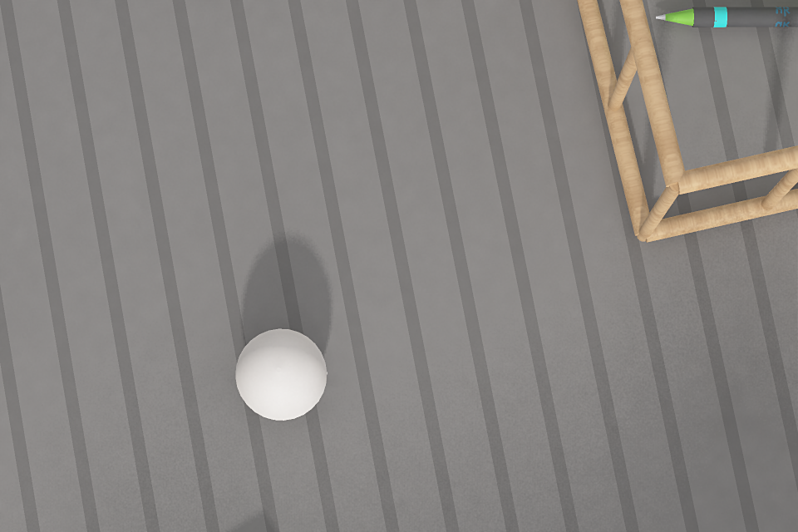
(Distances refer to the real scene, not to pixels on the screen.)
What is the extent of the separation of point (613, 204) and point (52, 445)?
0.240 m

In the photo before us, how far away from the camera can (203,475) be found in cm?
84.1

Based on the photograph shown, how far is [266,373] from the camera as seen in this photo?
81.2cm

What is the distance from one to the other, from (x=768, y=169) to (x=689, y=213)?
10.6 cm

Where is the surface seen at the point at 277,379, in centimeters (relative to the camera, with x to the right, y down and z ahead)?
(-4.6, 4.3, 81.1)

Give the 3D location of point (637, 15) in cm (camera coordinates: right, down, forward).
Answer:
(8.3, -8.7, 75.1)

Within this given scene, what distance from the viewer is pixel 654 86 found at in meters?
0.748

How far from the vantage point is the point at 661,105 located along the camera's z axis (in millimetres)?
747

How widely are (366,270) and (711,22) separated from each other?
16.9cm

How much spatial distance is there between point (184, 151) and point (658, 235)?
0.625 ft

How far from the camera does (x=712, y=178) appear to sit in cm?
74.3

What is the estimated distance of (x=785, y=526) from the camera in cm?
83.7

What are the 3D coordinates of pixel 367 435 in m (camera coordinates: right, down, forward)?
(-0.012, 0.066, 0.843)

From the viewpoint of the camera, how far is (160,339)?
0.849 meters

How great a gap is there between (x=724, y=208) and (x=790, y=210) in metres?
0.028

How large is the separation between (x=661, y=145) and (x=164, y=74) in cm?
22.2

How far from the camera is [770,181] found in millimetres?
857

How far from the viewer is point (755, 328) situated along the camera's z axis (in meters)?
0.848
